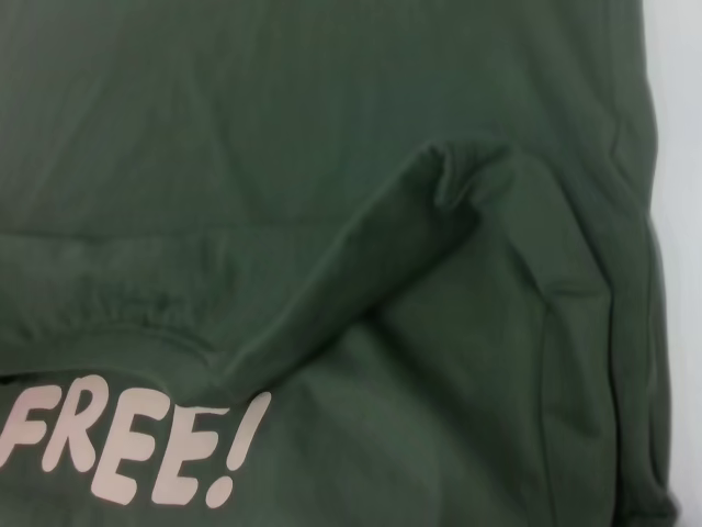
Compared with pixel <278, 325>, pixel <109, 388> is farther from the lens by 3.6 inches.
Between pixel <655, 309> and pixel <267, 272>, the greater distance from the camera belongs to pixel <267, 272>.
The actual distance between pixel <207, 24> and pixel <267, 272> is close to 7.2 inches.
